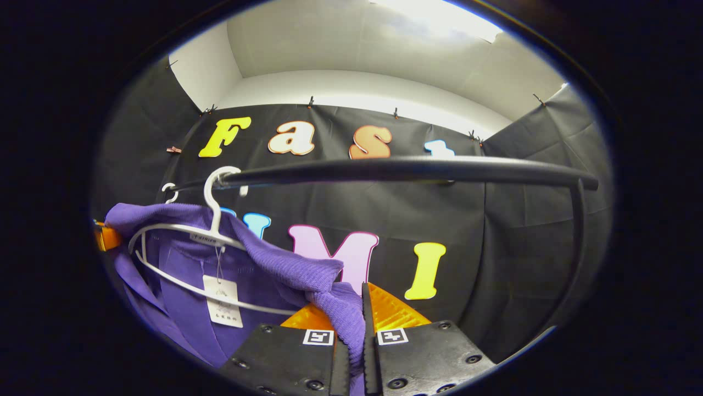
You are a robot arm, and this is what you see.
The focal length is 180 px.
the surface at 364,197 distance from viewpoint (inches) = 27.9
viewer distance to the surface at 403,292 (inches) = 23.3
camera proximity the surface at 366,253 vs the surface at 295,83 = surface at 366,253
measured depth of the surface at 379,215 (inches) = 27.1
